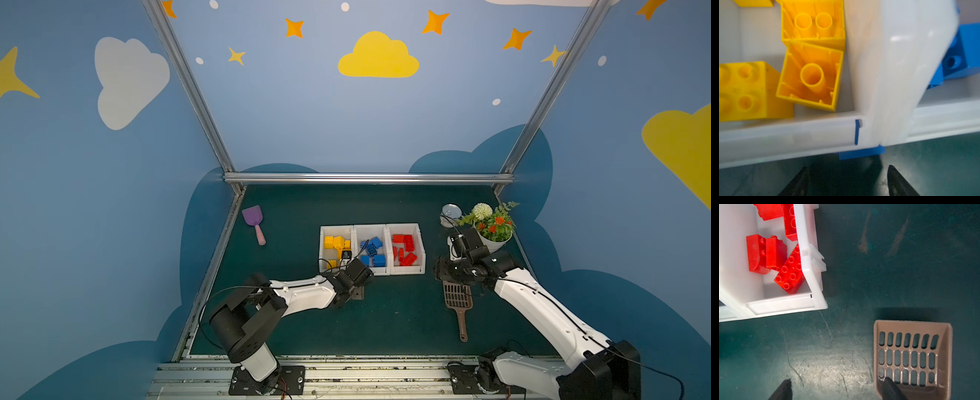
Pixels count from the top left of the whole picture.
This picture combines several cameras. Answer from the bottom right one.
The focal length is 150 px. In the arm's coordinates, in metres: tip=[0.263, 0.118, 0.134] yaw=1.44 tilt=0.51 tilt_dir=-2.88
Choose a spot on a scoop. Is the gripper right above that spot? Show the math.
Scoop: at (912, 359)
Going straight down, the gripper lands at: (849, 341)
Error right in the picture ≈ 0.086 m
Error up in the picture ≈ -0.020 m
Picture right, in the arm's axes = (cos(yaw), sin(yaw)) = (cos(1.44), sin(1.44)) = (0.130, 0.991)
Picture up, in the arm's axes = (-sin(yaw), cos(yaw)) = (-0.991, 0.130)
Move = error right × picture right + error up × picture up = 0.086 × (0.130, 0.991) + (-0.020) × (-0.991, 0.130) = (0.031, 0.083) m
Goal = tip + move = (0.263, 0.118) + (0.031, 0.083) = (0.294, 0.201) m
Distance to move = √(0.031² + 0.083²) = 0.089 m
Lined up (within 0.02 m)? 0.089 ≥ 0.02, so no
